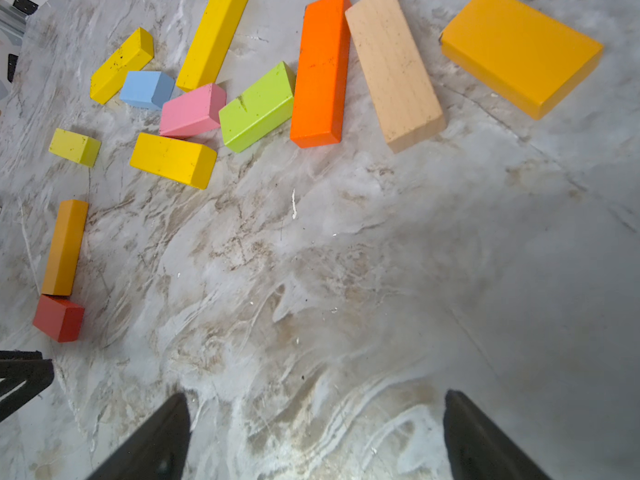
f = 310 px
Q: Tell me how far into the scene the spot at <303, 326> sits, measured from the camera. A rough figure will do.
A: 18 cm.
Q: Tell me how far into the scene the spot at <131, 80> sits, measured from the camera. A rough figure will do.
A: 30 cm.
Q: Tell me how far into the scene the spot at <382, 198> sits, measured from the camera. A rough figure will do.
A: 17 cm.
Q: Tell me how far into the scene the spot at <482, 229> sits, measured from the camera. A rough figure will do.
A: 14 cm.
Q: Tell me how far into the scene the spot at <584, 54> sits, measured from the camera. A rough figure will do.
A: 12 cm.
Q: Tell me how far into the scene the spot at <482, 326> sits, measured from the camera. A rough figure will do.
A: 14 cm.
